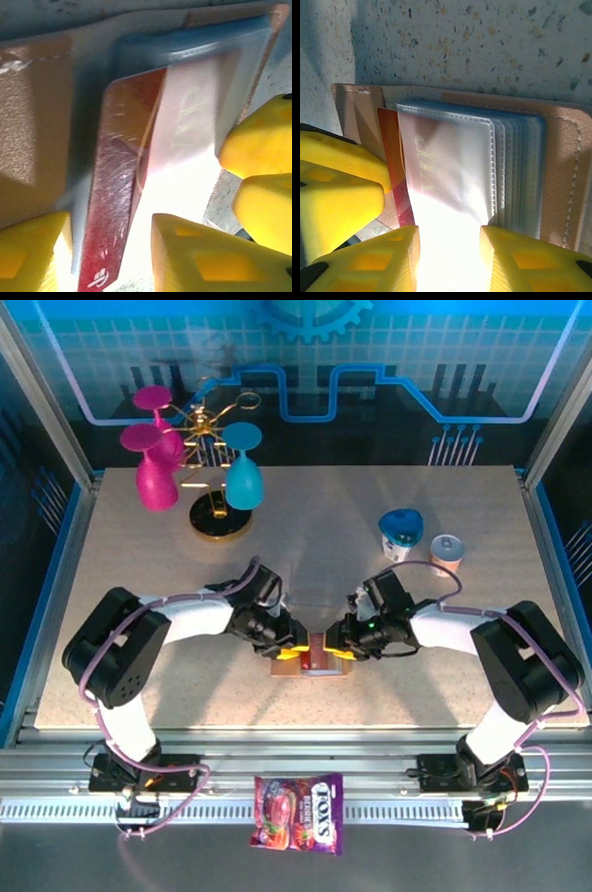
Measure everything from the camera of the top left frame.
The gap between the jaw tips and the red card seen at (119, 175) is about 0.6 inches.
